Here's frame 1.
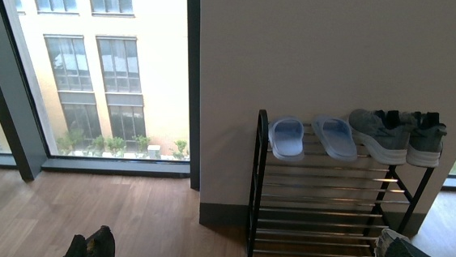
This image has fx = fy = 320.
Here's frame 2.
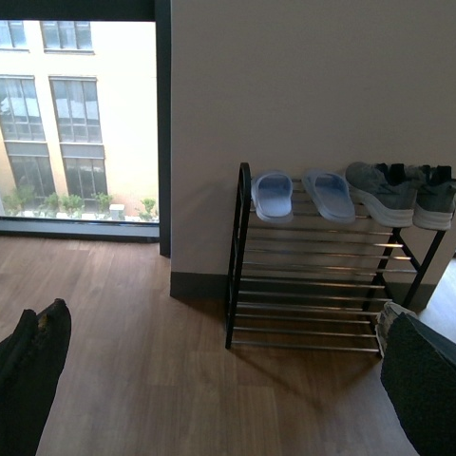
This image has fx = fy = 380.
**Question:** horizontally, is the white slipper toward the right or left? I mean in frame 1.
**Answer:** Right.

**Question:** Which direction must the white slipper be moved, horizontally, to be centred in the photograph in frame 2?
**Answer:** Left.

